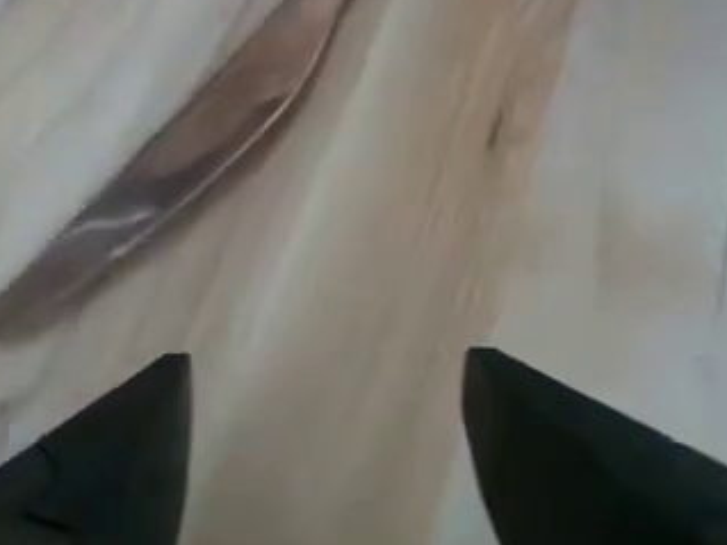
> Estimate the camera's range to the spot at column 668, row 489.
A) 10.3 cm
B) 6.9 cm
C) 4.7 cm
B
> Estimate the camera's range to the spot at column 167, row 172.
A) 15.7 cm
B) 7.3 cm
A
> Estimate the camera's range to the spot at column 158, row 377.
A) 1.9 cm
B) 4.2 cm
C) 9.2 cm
C
